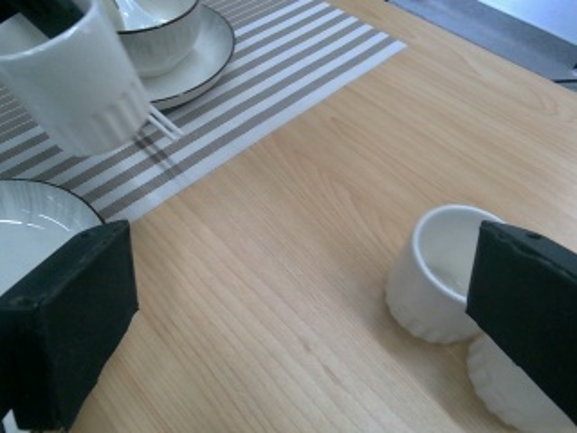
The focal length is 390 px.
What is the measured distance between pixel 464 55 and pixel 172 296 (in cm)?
39.4

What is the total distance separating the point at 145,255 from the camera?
0.900ft

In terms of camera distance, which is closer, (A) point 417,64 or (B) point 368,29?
(A) point 417,64

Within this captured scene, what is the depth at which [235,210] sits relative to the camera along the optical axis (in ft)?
0.987

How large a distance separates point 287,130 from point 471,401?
24.5 cm

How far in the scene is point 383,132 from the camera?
0.359m

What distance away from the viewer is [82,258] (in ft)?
0.239

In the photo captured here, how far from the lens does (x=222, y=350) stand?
24.1 centimetres

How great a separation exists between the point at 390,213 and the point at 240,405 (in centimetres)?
17.4

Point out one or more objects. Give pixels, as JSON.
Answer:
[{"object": "chopsticks", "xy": [159, 123]}]

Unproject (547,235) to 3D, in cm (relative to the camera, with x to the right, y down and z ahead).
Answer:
(19.4, 1.4, 30.4)

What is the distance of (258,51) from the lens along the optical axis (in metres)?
0.421

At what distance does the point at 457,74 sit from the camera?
1.357 feet

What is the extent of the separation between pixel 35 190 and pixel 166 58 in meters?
0.162

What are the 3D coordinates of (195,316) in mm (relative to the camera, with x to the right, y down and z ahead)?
(-61, 65, 252)

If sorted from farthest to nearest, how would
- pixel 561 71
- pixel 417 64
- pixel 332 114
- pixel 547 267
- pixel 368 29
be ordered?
1. pixel 561 71
2. pixel 368 29
3. pixel 417 64
4. pixel 332 114
5. pixel 547 267

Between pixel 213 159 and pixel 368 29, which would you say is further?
pixel 368 29

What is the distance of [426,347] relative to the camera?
250 millimetres
